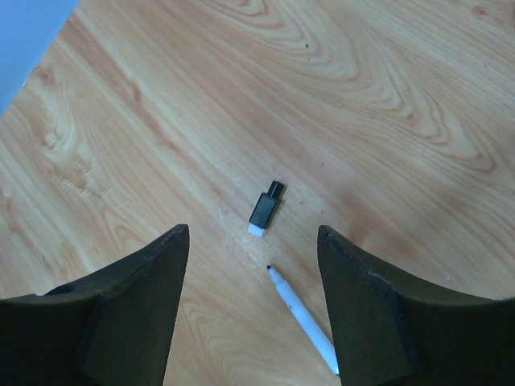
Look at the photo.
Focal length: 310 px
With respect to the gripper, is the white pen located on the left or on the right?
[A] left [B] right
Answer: B
